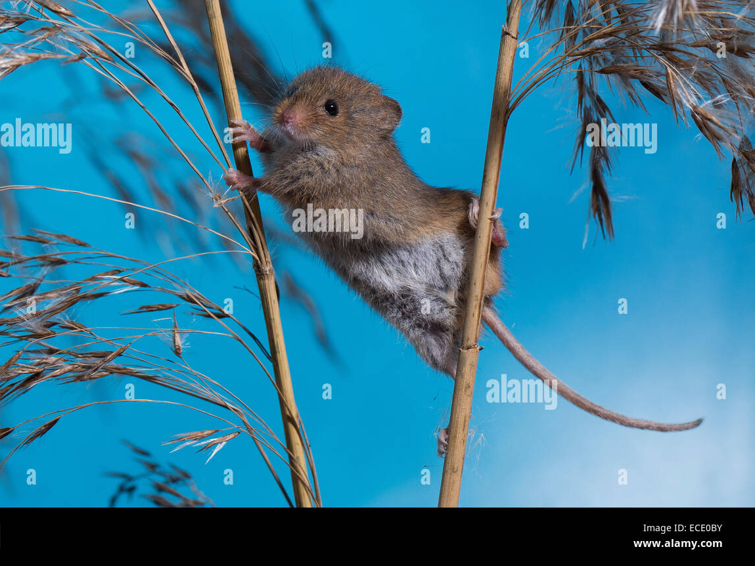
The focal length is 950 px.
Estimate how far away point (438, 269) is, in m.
0.178
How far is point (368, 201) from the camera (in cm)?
18.2
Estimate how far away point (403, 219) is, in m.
0.180
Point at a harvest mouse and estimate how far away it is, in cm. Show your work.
Pixel: (382, 217)
Endpoints: (279, 100), (652, 429)
Span in the image = √((652 - 279)² + (429 - 100)²) = 497 px
Physical span ≈ 9.5 cm
Depth = focal length × physical span / span in the image = 950 × 9.5 / 497 = 18.2 cm
